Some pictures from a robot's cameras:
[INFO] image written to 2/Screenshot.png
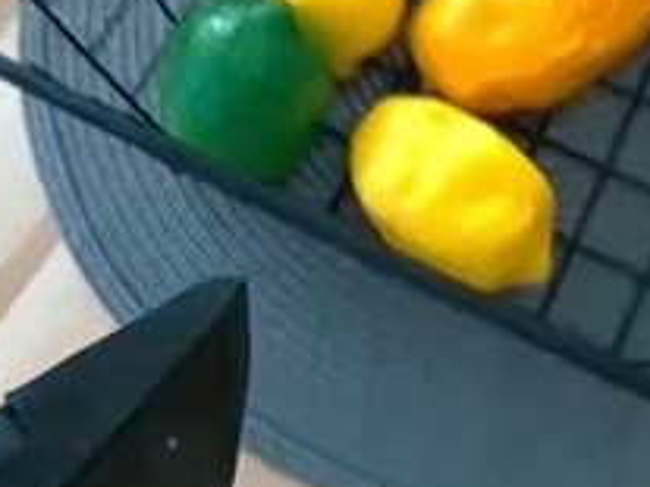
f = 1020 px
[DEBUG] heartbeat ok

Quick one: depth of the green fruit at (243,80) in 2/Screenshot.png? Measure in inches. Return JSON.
{"answer_in": 11.3}
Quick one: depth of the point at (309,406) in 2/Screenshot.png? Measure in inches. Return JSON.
{"answer_in": 12.7}
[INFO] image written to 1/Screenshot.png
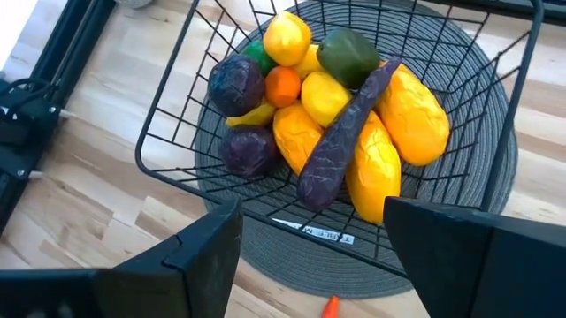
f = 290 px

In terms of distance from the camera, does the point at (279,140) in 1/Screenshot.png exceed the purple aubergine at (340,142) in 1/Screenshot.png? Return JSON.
{"answer": true}
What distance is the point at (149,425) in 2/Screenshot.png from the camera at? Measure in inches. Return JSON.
{"answer_in": 3.1}
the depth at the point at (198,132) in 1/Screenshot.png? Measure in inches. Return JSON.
{"answer_in": 15.6}
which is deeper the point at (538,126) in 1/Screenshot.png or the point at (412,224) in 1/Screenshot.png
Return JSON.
{"answer": "point at (538,126) in 1/Screenshot.png"}
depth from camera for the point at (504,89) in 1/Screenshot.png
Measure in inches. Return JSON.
{"answer_in": 12.2}
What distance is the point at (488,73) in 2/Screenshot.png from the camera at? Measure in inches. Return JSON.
{"answer_in": 12.0}
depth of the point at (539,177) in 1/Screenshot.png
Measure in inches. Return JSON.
{"answer_in": 11.4}
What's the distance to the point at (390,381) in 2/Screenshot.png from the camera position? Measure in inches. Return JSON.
{"answer_in": 12.7}
